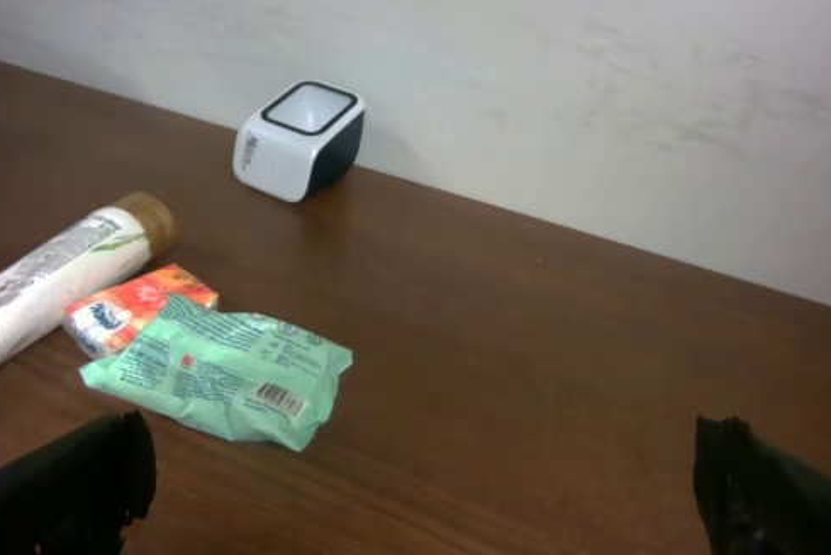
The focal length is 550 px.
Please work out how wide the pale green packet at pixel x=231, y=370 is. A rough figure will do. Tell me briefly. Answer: About 63 mm, judging by the image.
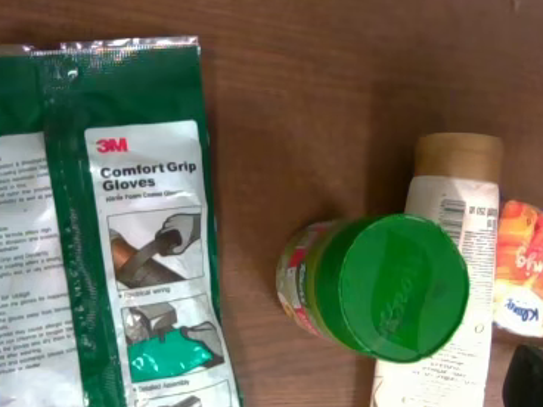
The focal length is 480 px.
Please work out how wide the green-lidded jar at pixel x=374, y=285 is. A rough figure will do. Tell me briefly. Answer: About 60 mm, judging by the image.
